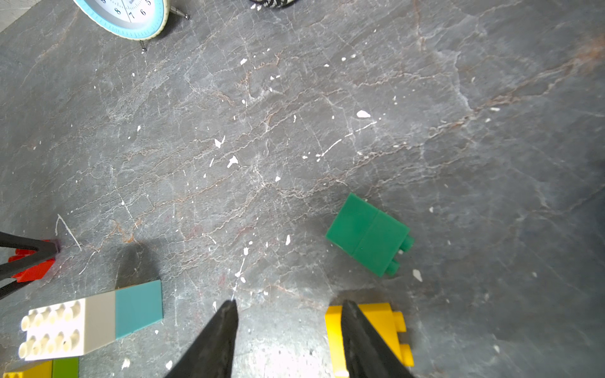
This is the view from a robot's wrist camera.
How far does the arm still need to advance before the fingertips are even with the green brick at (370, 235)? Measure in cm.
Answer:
3.9 centimetres.
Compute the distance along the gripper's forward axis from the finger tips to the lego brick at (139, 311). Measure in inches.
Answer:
1.9 inches.
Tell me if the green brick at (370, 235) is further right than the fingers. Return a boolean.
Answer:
True
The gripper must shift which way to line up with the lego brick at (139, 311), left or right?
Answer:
Left.
